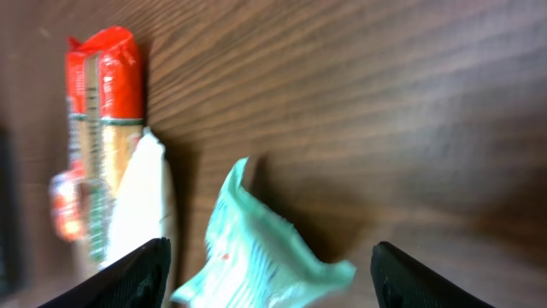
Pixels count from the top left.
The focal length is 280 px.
How much more must the gripper move forward for its fingers to be level with the pale green wipes pack at 262,272 in metres? Number only.

0.017

How far does the pale green wipes pack at 262,272 sit to either side of the jaws in metres? Number only. Use signs: + is right.

-0.004

